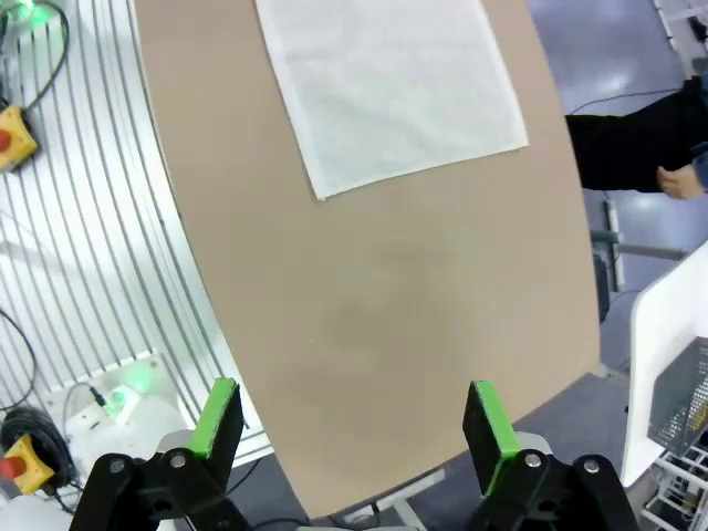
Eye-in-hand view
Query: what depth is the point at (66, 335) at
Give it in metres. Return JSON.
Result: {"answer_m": 0.503}
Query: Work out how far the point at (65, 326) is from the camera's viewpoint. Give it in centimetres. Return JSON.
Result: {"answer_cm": 50.2}
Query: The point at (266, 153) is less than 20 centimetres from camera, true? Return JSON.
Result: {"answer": false}
